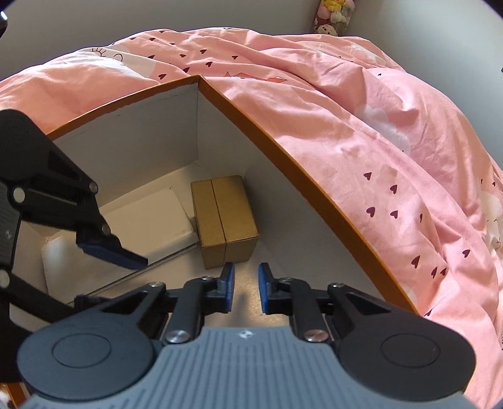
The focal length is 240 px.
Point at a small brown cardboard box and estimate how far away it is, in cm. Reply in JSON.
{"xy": [228, 232], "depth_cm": 17.1}
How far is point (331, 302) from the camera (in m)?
0.083
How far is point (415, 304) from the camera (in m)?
0.191
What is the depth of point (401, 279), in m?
0.198
